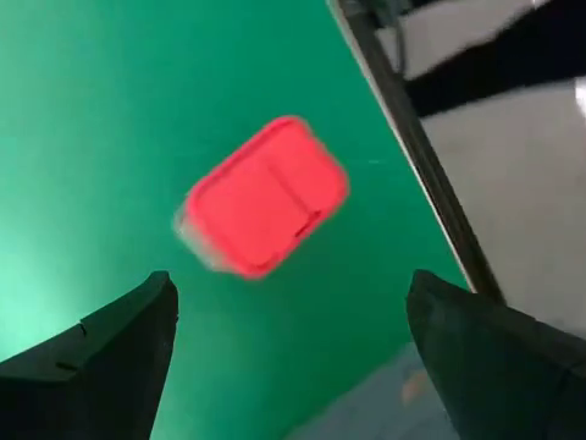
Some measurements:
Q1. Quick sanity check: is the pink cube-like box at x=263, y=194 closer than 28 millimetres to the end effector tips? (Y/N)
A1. N

